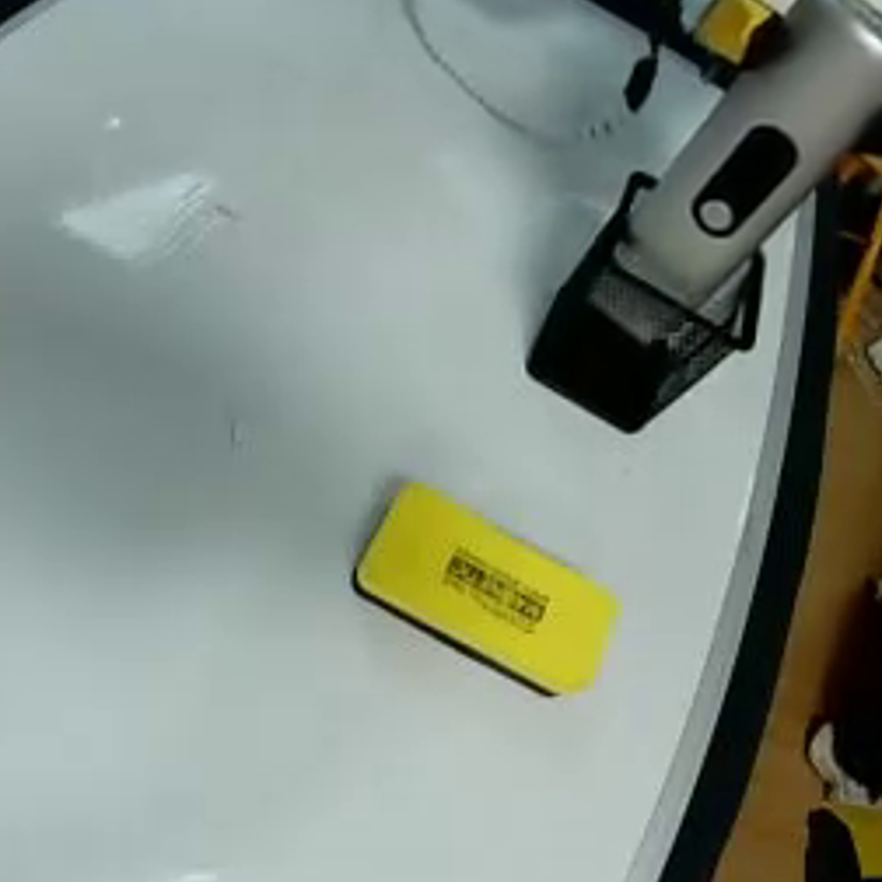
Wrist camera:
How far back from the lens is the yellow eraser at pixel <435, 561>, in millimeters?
301 millimeters
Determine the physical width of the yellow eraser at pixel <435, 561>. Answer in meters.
0.051 meters
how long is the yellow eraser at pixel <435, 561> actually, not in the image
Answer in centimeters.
10.8 centimeters
